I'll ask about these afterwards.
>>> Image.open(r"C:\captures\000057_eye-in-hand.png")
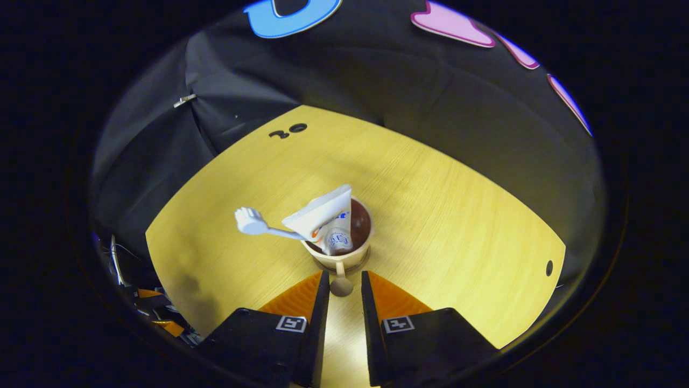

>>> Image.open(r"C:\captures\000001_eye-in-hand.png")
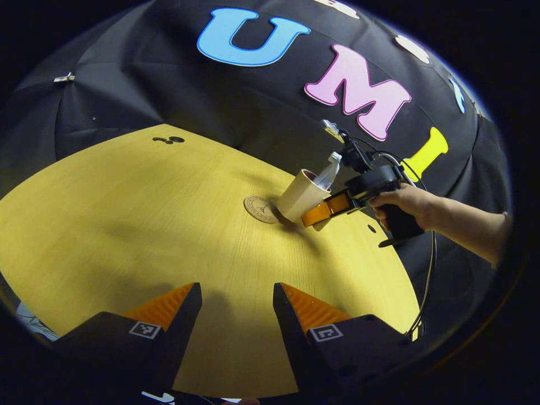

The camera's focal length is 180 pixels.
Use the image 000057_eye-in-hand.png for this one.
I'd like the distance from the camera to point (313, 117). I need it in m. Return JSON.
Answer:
{"answer_m": 0.457}
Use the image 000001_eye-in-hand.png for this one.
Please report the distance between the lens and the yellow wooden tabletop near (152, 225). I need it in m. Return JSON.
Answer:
{"answer_m": 0.216}
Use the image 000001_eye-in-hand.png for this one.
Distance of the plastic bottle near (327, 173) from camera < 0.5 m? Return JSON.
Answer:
{"answer": true}
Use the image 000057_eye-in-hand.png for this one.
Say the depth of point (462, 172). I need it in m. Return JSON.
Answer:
{"answer_m": 0.314}
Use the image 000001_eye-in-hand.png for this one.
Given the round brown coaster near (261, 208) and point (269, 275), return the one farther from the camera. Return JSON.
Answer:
{"answer": "round brown coaster near (261, 208)"}
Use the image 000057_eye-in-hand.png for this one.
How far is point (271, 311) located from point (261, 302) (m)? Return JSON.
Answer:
{"answer_m": 0.187}
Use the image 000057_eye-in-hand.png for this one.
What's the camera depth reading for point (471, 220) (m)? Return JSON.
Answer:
{"answer_m": 0.254}
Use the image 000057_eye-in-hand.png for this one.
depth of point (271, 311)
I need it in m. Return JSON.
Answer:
{"answer_m": 0.072}
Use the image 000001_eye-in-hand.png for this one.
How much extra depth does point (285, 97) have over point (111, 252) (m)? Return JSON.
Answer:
{"answer_m": 0.344}
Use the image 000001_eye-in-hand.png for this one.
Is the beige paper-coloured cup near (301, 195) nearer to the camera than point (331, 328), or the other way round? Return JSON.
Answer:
{"answer": "point (331, 328)"}
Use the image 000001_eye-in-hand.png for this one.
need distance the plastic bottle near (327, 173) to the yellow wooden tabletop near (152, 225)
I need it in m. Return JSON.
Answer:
{"answer_m": 0.323}
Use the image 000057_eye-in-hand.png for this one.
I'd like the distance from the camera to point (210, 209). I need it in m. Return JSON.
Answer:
{"answer_m": 0.304}
